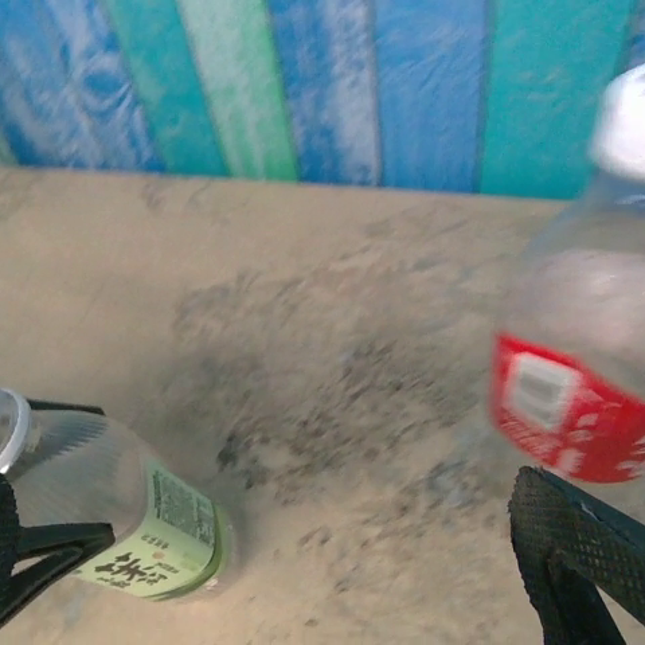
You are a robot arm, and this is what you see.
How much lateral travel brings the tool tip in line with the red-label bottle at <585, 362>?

11 centimeters to the right

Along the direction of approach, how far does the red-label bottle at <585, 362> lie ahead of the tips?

Around 9 centimeters

